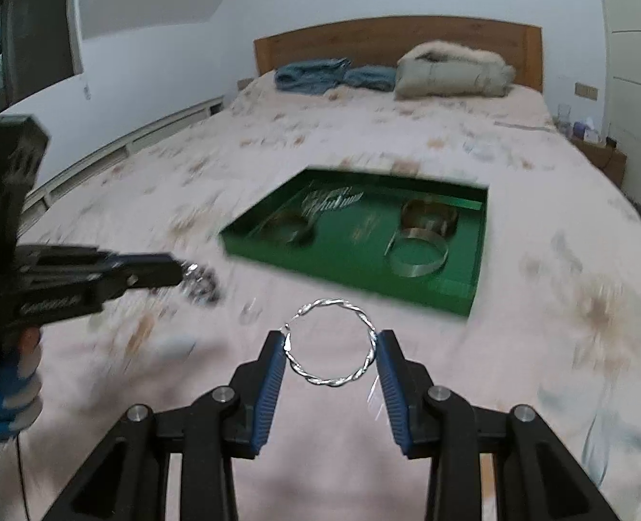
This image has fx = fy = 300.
Question: How far does the spot at pixel (109, 175) lie from the point of view of this shot?
Answer: Roughly 942 millimeters.

Question: How far back from the lens is the spot at pixel (554, 330)?
Answer: Roughly 194 millimeters.

Question: Camera distance of the spot at pixel (342, 23)?
Answer: Roughly 1377 millimeters.

Question: What's the depth of the spot at pixel (396, 52) in this frame?
Answer: Roughly 1361 millimeters.

Question: Guess how far the spot at pixel (290, 218) is from the lens.
Answer: Roughly 407 millimeters.

